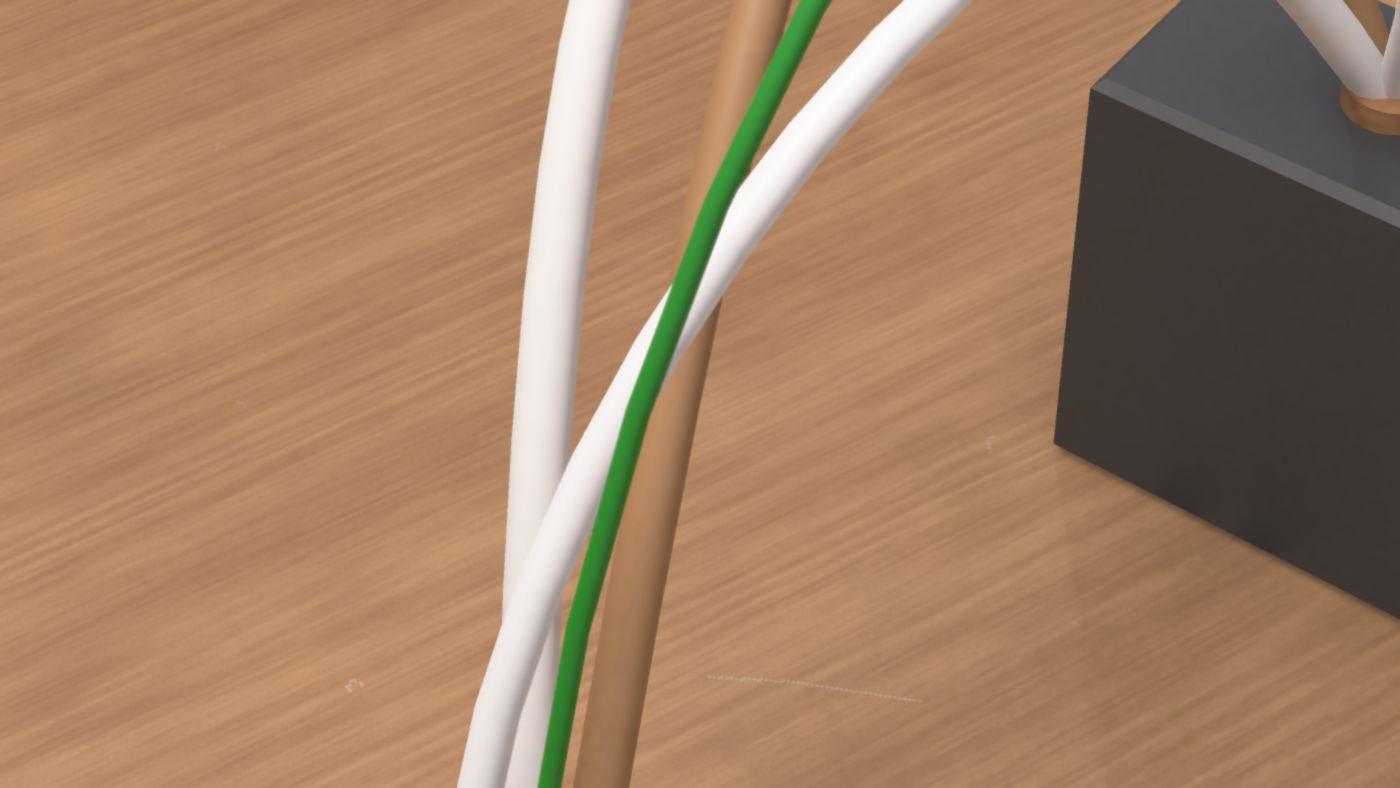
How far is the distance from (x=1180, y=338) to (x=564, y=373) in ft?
0.666

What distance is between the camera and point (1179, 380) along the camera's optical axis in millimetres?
669

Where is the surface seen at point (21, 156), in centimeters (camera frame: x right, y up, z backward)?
(-15.3, 5.4, -77.1)

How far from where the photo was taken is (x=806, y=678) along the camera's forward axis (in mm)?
662

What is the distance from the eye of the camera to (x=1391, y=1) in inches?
31.89

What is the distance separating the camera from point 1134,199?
647 mm

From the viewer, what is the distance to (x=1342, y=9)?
610mm

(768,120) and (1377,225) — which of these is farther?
(1377,225)

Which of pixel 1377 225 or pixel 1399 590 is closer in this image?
pixel 1377 225

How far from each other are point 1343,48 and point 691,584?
16.7cm

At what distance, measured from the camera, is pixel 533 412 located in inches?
19.40

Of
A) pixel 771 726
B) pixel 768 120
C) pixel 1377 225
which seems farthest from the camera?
pixel 771 726

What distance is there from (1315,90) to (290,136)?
25.1 cm

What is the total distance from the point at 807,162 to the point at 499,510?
0.242 meters

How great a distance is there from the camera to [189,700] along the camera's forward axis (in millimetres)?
658

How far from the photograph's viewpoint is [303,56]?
79.6 cm

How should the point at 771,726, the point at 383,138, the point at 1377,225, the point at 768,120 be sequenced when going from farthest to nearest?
the point at 383,138 > the point at 771,726 > the point at 1377,225 > the point at 768,120

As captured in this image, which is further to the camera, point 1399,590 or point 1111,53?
point 1111,53

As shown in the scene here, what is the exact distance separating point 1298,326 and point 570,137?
20.1 centimetres

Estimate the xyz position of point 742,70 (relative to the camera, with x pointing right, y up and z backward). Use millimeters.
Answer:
(6, 46, -490)

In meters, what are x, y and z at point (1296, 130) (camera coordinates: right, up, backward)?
(0.109, 0.048, -0.625)

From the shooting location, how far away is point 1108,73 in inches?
25.11

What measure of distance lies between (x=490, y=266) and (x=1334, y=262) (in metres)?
0.202
